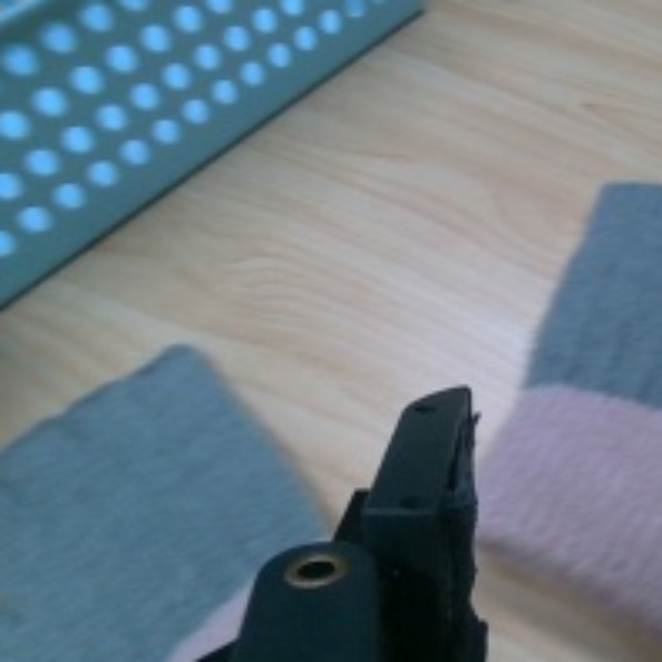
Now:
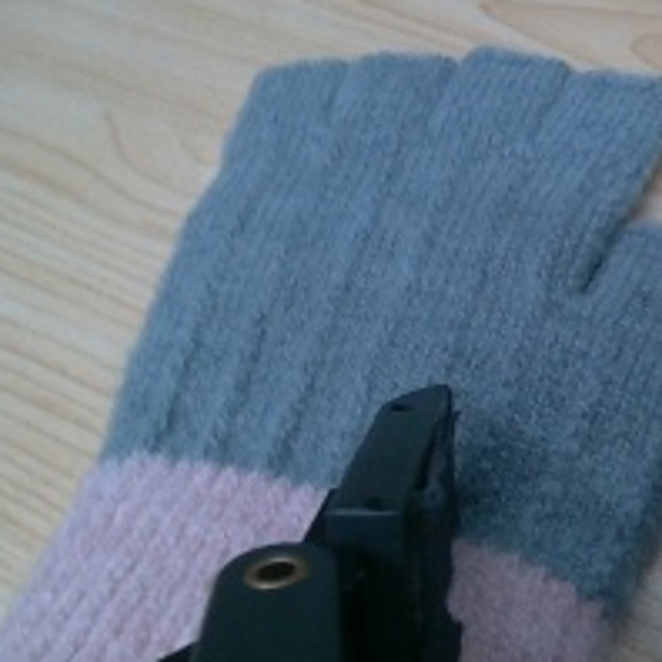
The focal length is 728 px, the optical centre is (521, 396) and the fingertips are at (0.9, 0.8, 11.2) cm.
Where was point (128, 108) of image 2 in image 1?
[509, 193]
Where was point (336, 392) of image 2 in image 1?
out of view
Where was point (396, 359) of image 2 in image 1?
out of view
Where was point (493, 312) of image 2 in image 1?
out of view
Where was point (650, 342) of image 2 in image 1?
out of view
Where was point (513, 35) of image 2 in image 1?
out of view
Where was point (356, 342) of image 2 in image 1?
out of view
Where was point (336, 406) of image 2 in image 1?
out of view
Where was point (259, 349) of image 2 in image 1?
[625, 340]
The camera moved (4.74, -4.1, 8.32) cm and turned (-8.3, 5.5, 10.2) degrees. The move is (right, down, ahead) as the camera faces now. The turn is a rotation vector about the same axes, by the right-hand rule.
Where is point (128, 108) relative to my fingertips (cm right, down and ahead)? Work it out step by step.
Same point in image 1: (509, 193)
Lens distortion: small
Without the rotation = (509, 193) rotated by (8.3, -5.5, -10.2) degrees = (389, 84)
Disparity in x = 389 − 128 = 261 px
Pixels from centre = 389 − 521 = -132 px
Depth = (focal length × move right − pixels from centre × move ahead) / disparity = (728 × 4.74 − (-132) × 8.32) / 261 = (3450.72 − (-1098.24)) / 261 = 4548.96 / 261 = 17.4 cm
Right of the camera ≈ -9.5 cm
Down from the camera ≈ -7.0 cm
Offset = (right, down, depth) − fingertips = (-9.5, -7.0, 17.4) − (0.9, 0.8, 11.2) = (-10.4, -7.8, 6.2) cm
Is that point where the fingertips would close? no
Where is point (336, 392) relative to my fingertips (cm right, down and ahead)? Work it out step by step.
Same point in image 1: out of view, so can't triangulate
Depth ≈ 10.9 cm
Right of the camera = (x − centre x) × depth / focal length = (336 − 521) × 10.9 / 728 = -2.8 cm
Down from the camera = (y − centre y) × depth / focal length = (392 − 396) × 10.9 / 728 = -0.1 cm
Offset = (right, down, depth) − fingertips = (-2.8, -0.1, 10.9) − (0.9, 0.8, 11.2) = (-3.7, -0.9, -0.3) cm
Is that point where the fingertips would close? maybe
